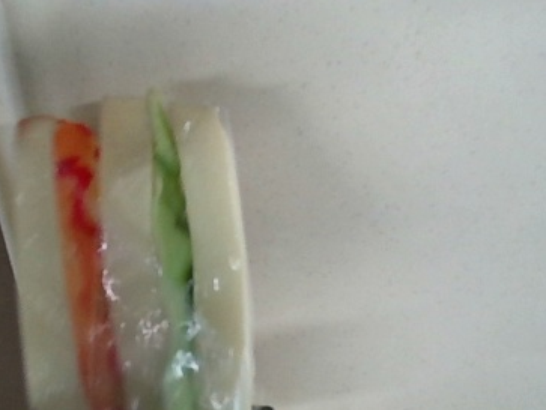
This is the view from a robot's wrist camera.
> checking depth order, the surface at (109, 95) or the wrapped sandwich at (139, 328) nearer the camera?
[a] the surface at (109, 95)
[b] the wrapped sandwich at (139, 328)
[b]
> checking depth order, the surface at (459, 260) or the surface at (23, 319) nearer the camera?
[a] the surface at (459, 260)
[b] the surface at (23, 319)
[b]
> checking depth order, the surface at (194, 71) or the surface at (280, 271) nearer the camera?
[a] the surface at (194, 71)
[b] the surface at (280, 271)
[a]
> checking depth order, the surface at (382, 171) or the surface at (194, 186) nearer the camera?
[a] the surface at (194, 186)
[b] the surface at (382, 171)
[a]
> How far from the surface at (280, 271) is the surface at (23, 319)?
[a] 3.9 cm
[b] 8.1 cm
[b]
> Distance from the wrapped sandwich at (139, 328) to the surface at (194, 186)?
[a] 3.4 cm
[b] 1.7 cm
[a]
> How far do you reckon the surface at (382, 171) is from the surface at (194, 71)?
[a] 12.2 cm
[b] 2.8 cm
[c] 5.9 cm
[c]
